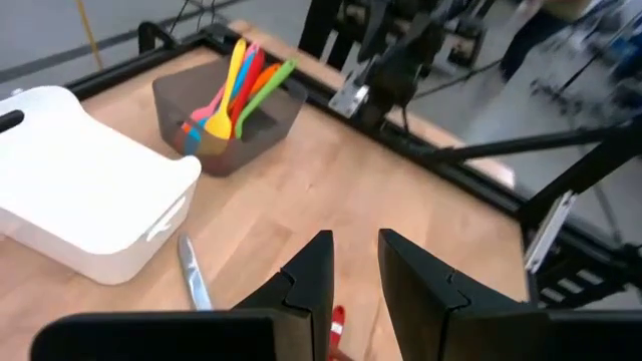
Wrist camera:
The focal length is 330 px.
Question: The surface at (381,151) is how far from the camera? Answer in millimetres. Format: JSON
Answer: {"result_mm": 621}

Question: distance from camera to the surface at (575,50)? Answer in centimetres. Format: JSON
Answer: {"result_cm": 389.6}

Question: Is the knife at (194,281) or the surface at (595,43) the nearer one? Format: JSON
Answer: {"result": "knife at (194,281)"}

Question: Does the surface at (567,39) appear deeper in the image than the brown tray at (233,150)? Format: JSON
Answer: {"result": true}

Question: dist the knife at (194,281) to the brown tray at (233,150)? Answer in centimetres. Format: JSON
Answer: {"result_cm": 16.5}

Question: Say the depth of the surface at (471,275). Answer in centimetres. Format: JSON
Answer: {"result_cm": 49.4}

